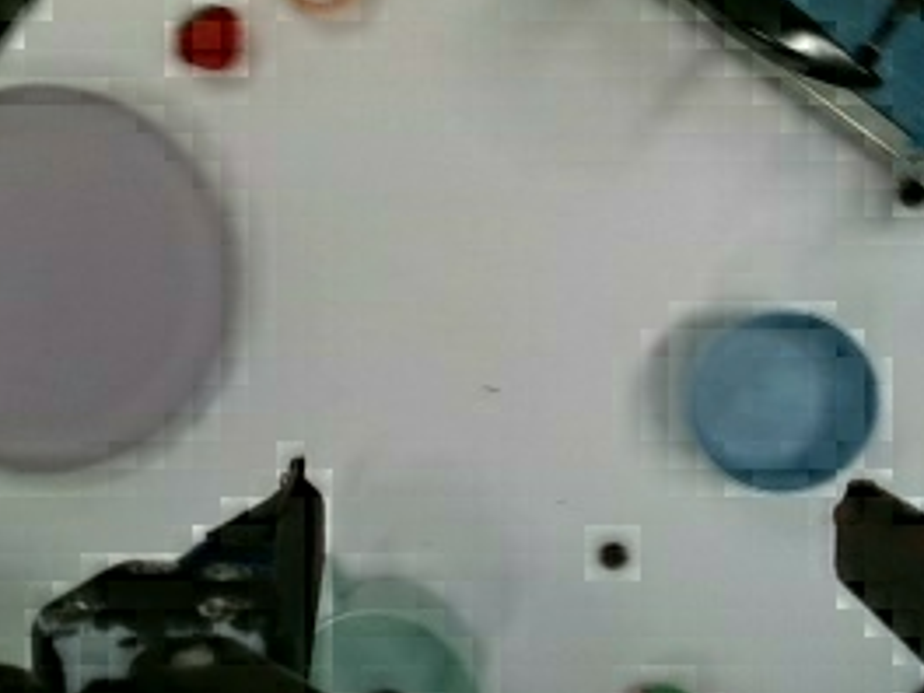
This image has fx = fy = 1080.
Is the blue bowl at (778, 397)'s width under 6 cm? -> no
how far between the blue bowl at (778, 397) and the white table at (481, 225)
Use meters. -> 0.190 m
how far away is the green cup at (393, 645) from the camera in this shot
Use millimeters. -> 591 mm
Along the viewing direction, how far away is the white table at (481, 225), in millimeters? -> 606 mm
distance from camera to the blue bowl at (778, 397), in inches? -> 23.6 in
